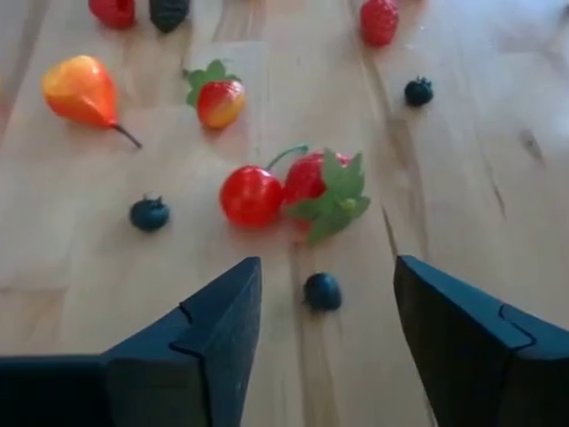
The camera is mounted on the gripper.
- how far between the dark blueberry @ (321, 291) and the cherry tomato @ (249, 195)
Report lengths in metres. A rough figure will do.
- 0.05 m
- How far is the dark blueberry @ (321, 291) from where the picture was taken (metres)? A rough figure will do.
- 0.14 m
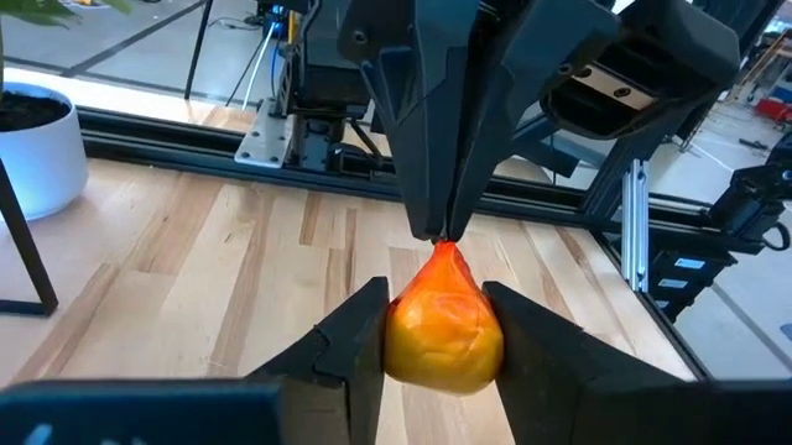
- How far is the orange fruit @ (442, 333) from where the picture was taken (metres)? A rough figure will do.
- 0.08 m
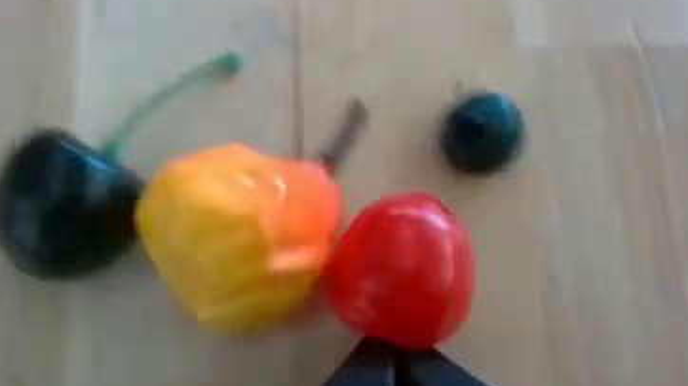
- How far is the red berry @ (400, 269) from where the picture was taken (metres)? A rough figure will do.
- 0.10 m
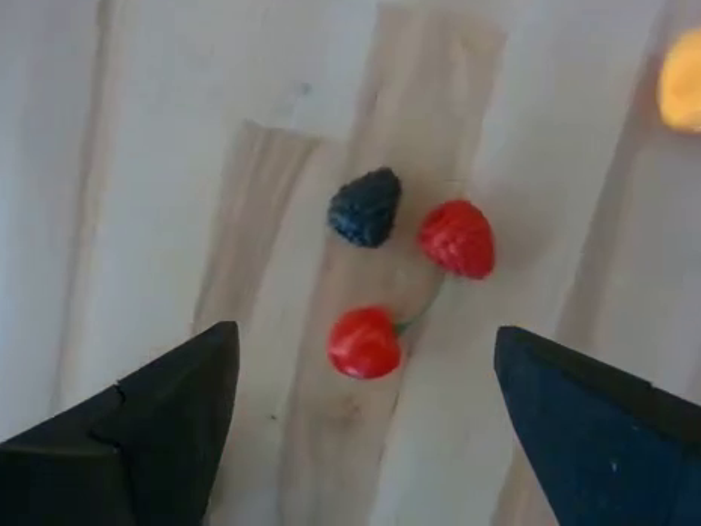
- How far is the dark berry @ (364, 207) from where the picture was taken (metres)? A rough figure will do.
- 0.16 m
